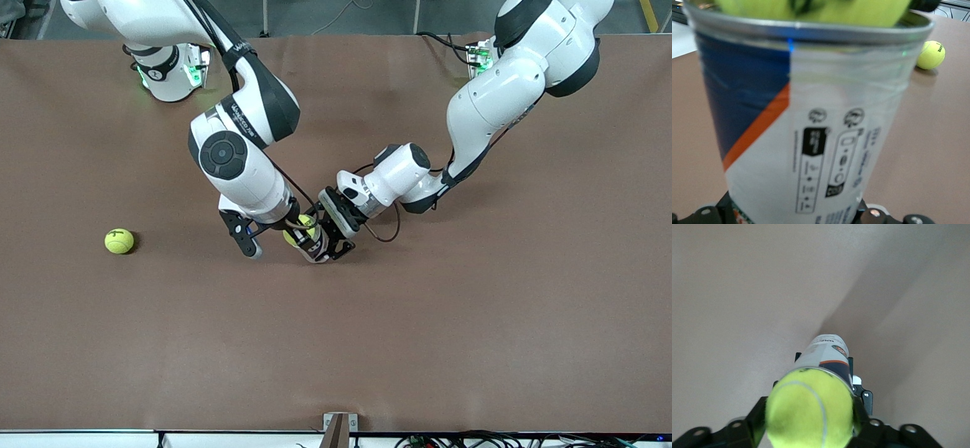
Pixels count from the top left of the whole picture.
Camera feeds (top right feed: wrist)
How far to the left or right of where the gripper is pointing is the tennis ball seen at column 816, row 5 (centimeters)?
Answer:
right 1.3
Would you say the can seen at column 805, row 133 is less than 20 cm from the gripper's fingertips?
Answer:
yep
